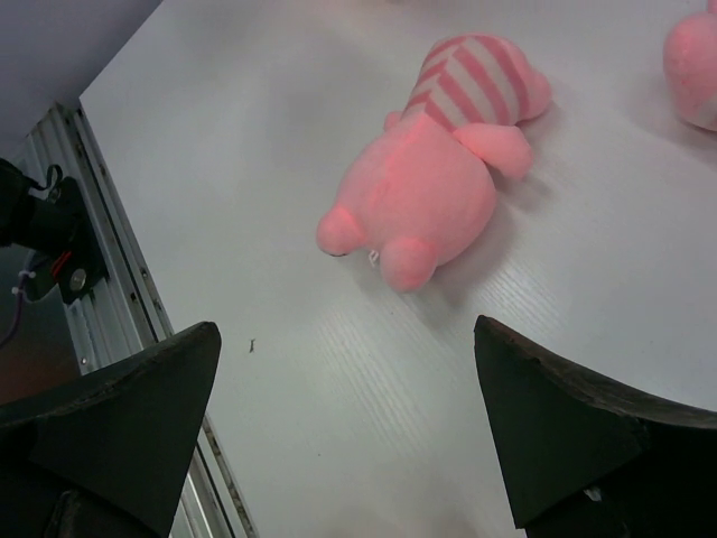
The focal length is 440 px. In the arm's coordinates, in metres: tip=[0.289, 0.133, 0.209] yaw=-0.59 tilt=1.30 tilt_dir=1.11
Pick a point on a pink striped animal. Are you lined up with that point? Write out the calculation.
Pink striped animal: at (415, 202)
Spot straight below the gripper: (466, 394)
Error right in the image ~ -0.006 m
Error up in the image ~ 0.113 m
Image right, in the arm's axes = (cos(yaw), sin(yaw)) = (cos(-0.59), sin(-0.59)) = (0.831, -0.556)
Image up, in the arm's axes = (-sin(yaw), cos(yaw)) = (0.556, 0.831)
Move = error right * image right + error up * image up = -0.006 * (0.831, -0.556) + 0.113 * (0.556, 0.831) = (0.058, 0.097) m
Target = tip + move = (0.289, 0.133) + (0.058, 0.097) = (0.347, 0.230) m
Distance to move = sqrt(0.058**2 + 0.097**2) = 0.113 m
Lined up (within 0.02 m)? 0.113 >= 0.02, so no
